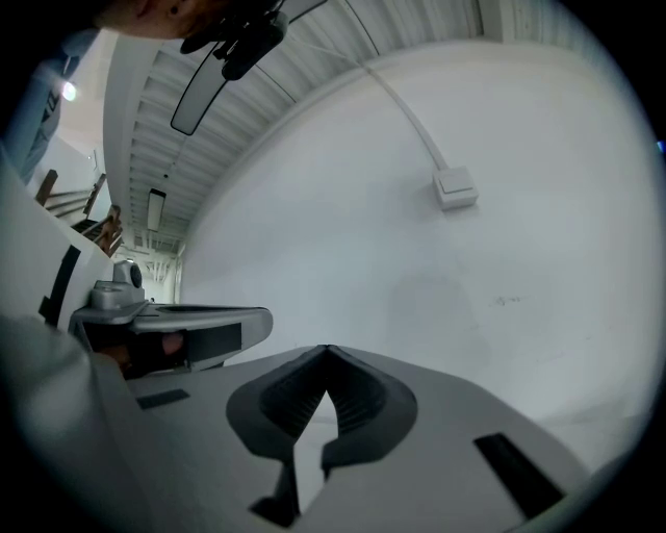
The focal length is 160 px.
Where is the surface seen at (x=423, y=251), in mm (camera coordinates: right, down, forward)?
(209, -35, 330)

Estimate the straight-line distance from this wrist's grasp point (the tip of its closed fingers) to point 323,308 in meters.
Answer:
0.35

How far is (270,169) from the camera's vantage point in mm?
787

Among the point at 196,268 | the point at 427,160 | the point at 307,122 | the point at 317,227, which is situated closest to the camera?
the point at 427,160

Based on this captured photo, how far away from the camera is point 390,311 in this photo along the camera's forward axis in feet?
1.14

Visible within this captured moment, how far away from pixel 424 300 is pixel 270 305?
0.52 meters

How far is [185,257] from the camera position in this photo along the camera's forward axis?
1854 mm

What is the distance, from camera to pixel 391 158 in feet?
1.33

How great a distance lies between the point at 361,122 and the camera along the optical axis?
19.36 inches

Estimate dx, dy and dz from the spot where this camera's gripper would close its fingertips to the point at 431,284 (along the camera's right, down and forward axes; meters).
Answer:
(0.225, -0.014, 0.203)

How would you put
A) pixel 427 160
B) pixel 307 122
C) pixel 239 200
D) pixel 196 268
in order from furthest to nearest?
pixel 196 268 > pixel 239 200 > pixel 307 122 > pixel 427 160

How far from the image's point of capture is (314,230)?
0.52 metres

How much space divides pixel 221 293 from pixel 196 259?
98.6 cm

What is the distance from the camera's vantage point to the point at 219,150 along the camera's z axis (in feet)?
3.87

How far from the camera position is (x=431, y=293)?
30.7cm

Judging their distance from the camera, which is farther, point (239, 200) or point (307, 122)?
point (239, 200)

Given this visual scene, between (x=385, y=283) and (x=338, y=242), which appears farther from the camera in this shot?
(x=338, y=242)

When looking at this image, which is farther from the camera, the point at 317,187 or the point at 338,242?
the point at 317,187

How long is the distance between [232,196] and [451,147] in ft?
4.43

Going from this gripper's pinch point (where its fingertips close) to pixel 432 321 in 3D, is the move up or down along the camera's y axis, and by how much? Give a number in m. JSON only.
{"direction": "down", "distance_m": 0.064}

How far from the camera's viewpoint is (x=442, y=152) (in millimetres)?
324

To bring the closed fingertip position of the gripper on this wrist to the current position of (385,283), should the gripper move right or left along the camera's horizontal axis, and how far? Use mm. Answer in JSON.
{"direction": "right", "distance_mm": 136}

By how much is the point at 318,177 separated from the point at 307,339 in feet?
1.90

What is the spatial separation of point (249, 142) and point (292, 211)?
1.33m

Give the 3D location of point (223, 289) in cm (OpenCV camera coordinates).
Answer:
(-66.9, 14.2, 84.8)

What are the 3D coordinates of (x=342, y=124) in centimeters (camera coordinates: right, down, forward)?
(4.7, -62.1, 54.5)

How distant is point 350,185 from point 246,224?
25.17 inches
